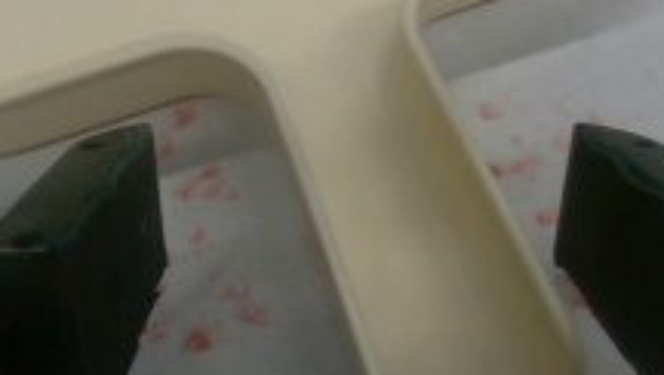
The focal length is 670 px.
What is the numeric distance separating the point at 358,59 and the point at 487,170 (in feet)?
0.11

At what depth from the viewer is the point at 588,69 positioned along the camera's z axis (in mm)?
124

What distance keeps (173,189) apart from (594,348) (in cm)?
7.5

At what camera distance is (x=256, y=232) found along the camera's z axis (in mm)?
113

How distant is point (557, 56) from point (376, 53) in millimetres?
34

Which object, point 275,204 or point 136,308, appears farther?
point 275,204

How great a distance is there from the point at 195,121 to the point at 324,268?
37 mm

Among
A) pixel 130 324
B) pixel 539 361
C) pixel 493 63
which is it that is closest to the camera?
pixel 130 324

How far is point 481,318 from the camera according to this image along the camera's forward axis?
0.350 feet

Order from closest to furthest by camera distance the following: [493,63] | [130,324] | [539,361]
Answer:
[130,324], [539,361], [493,63]

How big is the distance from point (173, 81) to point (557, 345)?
2.94 inches

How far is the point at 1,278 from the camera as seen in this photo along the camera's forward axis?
2.59 inches

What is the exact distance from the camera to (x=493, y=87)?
12.3 cm

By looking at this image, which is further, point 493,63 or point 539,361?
point 493,63

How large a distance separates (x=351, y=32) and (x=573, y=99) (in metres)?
0.04

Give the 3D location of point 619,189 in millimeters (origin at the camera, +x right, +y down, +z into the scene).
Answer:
(36, 0, 85)

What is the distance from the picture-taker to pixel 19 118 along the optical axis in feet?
0.34

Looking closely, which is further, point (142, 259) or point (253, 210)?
point (253, 210)

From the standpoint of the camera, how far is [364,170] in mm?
117

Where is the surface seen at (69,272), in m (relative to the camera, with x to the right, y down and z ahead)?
(-0.027, 0.009, 0.067)

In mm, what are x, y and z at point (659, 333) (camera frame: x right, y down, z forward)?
(39, 17, 79)

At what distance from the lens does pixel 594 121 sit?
120 millimetres

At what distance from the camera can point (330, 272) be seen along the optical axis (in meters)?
0.11
